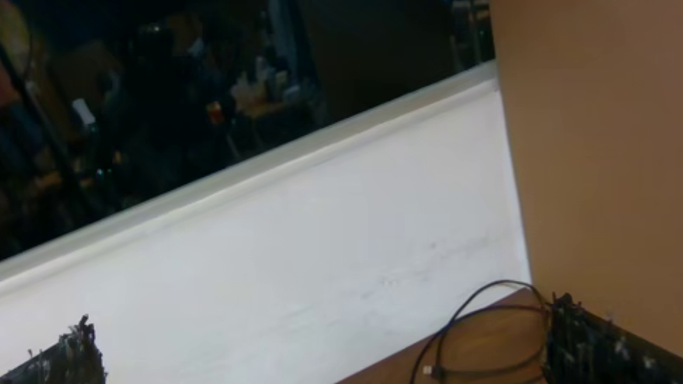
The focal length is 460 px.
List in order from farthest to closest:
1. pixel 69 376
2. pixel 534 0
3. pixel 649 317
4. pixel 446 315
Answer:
pixel 446 315 > pixel 649 317 > pixel 534 0 > pixel 69 376

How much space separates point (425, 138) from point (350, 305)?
27.4 centimetres

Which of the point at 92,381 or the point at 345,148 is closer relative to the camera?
the point at 92,381

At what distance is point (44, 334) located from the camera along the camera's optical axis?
0.54m

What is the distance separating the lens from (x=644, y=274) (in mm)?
565

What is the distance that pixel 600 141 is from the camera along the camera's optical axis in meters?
0.54

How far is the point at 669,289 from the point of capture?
21.22 inches

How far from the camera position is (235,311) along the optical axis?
0.63m

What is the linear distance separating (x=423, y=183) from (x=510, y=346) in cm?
28.5

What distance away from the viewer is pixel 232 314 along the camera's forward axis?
2.071 feet

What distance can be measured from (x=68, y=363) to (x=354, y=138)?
0.55 m

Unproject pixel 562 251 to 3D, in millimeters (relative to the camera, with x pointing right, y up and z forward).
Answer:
(325, -87, 692)

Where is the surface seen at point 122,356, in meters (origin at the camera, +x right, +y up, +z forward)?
(-0.294, -0.221, 0.591)

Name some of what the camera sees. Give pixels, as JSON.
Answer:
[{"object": "thin black cable", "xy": [484, 372]}]

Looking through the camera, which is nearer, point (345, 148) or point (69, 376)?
point (69, 376)

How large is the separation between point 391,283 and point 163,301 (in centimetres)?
33.7

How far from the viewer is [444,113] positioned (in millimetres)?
657

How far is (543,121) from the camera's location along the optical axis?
0.61 metres
